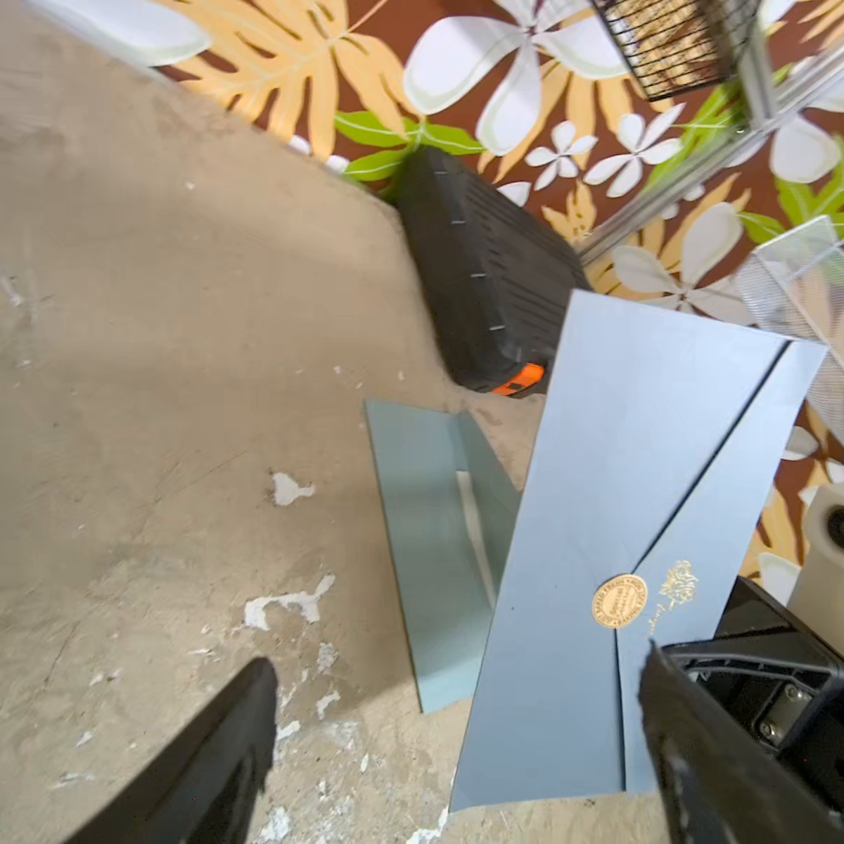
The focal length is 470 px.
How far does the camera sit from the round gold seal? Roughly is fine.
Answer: 8 in or so.
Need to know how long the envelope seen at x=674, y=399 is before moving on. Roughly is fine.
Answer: 8 in end to end.
